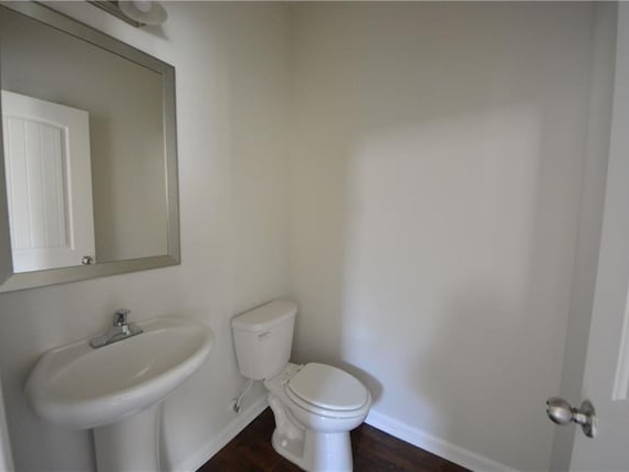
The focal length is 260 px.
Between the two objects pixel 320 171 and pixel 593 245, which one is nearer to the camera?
pixel 593 245

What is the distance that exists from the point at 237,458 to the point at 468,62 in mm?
2174

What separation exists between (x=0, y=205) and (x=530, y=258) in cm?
180

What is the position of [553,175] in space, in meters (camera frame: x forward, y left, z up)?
(1.06, -0.93, 0.24)

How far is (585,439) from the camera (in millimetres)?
530

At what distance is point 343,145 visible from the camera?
1.50 metres

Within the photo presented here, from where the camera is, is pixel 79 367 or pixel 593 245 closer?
pixel 79 367

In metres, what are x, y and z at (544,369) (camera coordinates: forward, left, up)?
(1.13, -0.95, -0.56)

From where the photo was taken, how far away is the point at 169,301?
1.10m

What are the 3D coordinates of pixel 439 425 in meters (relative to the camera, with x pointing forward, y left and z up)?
(1.37, -0.63, -0.96)

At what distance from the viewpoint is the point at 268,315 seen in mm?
1408

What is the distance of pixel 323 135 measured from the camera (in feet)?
5.09

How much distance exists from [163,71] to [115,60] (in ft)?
0.52

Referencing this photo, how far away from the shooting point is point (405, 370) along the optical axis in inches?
56.3

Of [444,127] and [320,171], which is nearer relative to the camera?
[444,127]

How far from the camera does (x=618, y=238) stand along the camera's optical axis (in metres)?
0.48

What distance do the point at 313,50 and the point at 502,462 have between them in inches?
91.6

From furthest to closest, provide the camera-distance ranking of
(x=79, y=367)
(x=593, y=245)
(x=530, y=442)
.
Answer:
(x=530, y=442)
(x=593, y=245)
(x=79, y=367)

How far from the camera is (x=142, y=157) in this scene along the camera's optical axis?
1.01 metres

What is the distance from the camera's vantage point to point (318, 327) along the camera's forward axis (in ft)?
5.48

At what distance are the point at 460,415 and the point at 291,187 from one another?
1512 mm

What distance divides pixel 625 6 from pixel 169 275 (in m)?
1.45

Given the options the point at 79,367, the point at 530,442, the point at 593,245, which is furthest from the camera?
the point at 530,442
